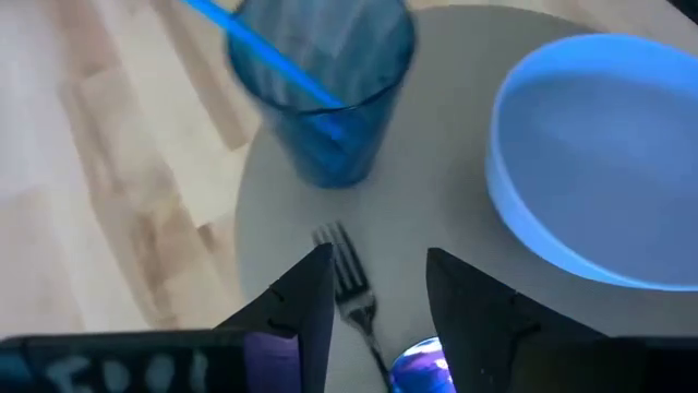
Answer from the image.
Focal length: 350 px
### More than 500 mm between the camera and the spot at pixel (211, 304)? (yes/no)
no

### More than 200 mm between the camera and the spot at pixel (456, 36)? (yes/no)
yes

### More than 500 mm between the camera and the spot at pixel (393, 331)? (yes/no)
no

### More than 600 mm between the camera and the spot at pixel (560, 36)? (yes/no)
no

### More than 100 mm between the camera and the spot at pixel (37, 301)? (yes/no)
yes

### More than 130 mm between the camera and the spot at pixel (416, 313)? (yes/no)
yes

